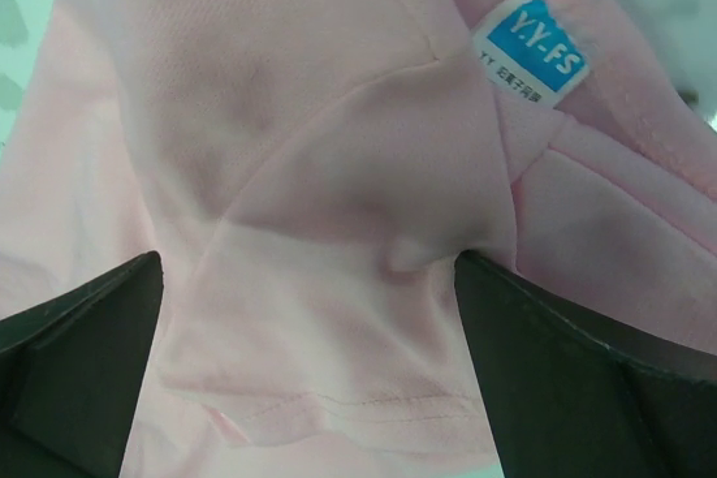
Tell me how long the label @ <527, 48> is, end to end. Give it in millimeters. about 25 mm
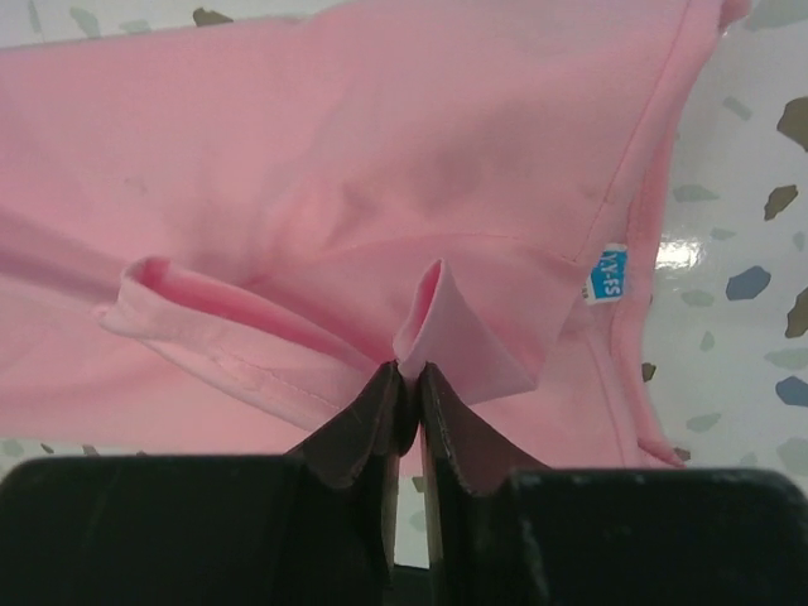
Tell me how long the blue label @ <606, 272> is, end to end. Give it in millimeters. about 23 mm
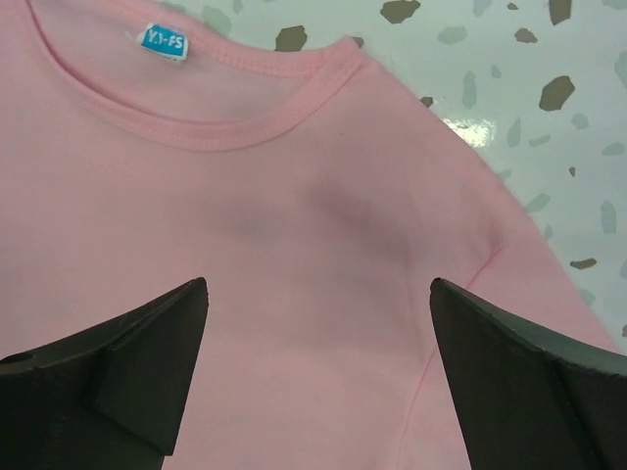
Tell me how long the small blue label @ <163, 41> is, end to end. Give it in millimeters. about 24 mm
